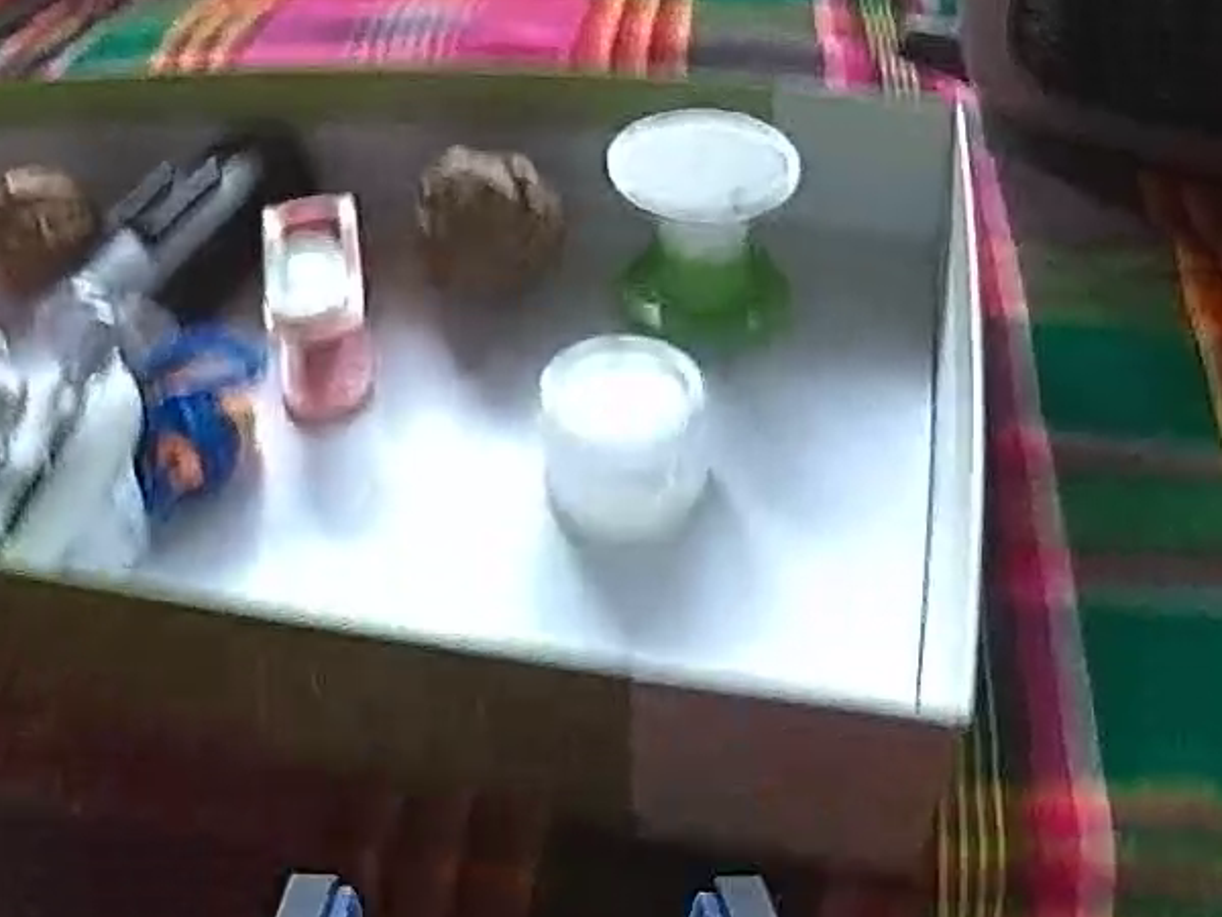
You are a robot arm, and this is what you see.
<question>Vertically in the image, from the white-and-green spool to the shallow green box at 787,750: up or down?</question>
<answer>down</answer>
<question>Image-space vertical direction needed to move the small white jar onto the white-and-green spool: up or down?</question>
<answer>up</answer>
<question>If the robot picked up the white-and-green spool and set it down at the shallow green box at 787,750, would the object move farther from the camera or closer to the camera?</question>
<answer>closer</answer>
